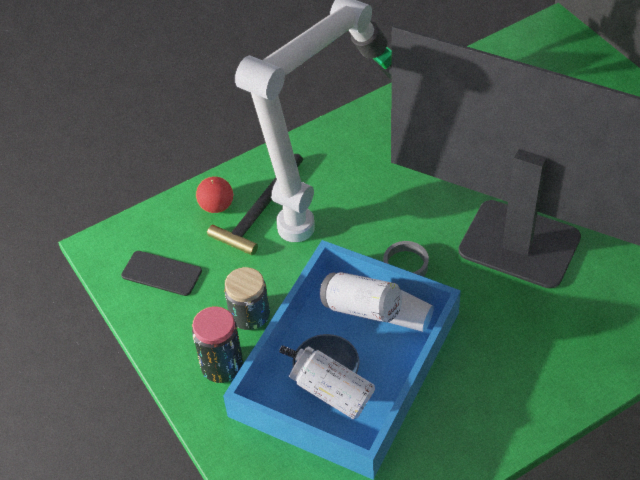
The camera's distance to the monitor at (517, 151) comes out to 207 cm.
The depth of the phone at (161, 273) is 227 cm.
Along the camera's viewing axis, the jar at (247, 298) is 210 cm out.
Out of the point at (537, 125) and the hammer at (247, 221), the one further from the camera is the hammer at (247, 221).
